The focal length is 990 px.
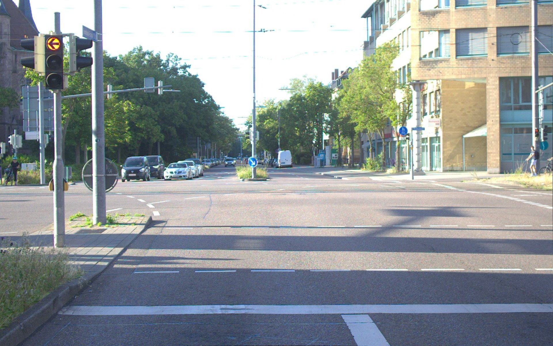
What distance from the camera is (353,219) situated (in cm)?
1973

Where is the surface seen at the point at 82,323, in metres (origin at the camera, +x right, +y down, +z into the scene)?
(-1.73, 1.37, 8.86)

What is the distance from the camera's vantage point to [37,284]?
988cm

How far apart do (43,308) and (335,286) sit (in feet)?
11.7

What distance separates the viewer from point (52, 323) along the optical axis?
872cm

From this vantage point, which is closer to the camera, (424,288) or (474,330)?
(474,330)

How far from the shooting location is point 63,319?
8.98m

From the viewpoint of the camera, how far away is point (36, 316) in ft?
27.3

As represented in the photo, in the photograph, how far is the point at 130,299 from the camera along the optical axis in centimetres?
1013

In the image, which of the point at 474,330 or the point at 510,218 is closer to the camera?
the point at 474,330

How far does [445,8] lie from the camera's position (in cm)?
7094

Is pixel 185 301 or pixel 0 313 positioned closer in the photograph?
pixel 0 313

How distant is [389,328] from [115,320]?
2.46 meters

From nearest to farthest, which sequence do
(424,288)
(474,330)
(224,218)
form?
1. (474,330)
2. (424,288)
3. (224,218)

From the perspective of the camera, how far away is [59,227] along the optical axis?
18.4 meters

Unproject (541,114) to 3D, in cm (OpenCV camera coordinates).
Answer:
(1882, -390, 6967)

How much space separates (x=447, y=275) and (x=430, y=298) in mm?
1546

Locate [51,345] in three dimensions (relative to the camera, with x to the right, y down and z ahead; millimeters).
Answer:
(-1759, 1373, 7768)

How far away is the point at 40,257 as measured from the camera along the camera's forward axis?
10.6 metres

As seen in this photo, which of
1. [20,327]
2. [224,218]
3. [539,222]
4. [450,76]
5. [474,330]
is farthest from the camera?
[450,76]

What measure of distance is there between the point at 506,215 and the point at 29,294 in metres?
13.8

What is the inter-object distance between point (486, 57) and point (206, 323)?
6379 cm

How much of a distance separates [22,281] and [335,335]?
3480 millimetres
